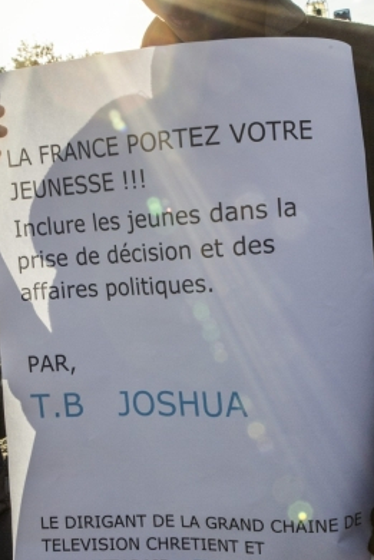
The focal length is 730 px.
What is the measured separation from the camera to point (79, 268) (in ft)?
4.00

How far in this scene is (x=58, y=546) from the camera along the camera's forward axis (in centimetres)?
126

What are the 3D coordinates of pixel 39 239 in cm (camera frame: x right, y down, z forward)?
(-25, -7, 124)

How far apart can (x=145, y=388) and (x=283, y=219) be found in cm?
35

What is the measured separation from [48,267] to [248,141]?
1.30 ft

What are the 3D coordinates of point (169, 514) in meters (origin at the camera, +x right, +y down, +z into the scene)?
(-0.03, 0.39, 1.20)

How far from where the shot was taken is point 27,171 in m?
1.25

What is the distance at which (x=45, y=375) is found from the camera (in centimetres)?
125

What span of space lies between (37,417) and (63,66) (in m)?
0.59

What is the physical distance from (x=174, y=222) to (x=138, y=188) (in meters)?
0.09

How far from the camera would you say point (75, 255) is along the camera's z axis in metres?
1.22

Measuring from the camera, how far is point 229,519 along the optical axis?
117cm

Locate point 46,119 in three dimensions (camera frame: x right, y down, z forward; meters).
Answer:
(-0.23, -0.27, 1.22)

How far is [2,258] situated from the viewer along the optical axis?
4.16 ft

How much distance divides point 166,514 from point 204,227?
479 mm

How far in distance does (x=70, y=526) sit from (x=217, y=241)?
553 mm

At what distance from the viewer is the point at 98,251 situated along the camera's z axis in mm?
1210

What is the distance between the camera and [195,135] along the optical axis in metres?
1.15
